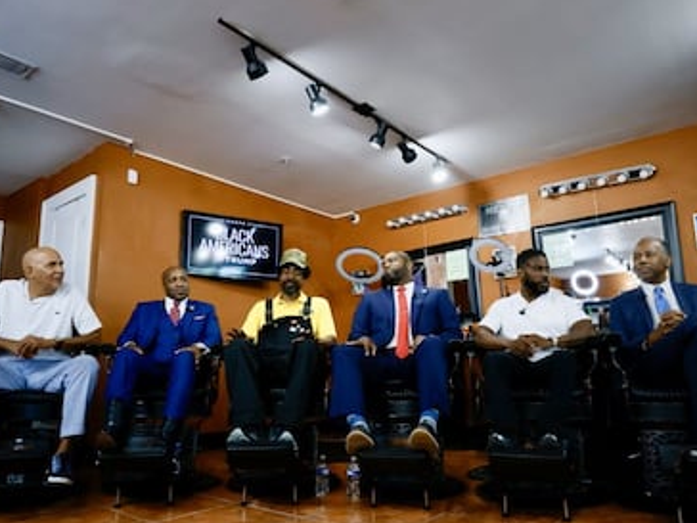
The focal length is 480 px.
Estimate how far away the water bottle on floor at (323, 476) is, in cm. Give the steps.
Edge pixels: (323, 453), (322, 498)
Actual size: about 28.0 cm
Size in pixels = sqrt((323 - 322)^2 + (498 - 453)^2) = 45 px
Distance = focal length * actual size / size in pixels = 480 * 28.0 / 45 = 298.7 cm
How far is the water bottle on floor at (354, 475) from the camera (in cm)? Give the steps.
Edge pixels: (353, 455), (353, 500)
Actual size: about 27.4 cm
Size in pixels = 500 - 455 = 45 px
Distance = focal length * actual size / size in pixels = 480 * 27.4 / 45 = 292.3 cm
